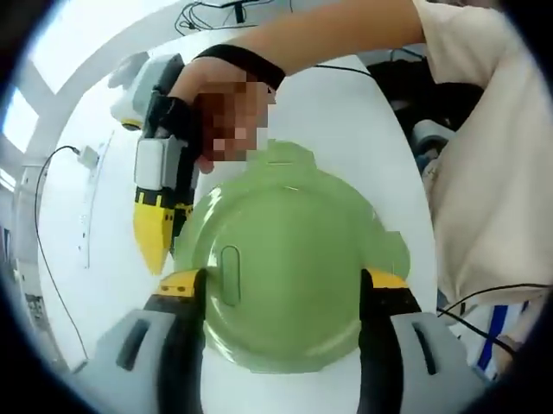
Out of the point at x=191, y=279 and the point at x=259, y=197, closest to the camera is the point at x=191, y=279.
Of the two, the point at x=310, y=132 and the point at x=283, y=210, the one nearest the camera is the point at x=283, y=210.
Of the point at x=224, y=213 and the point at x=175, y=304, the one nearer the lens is the point at x=175, y=304.
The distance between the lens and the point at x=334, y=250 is 0.120 m.
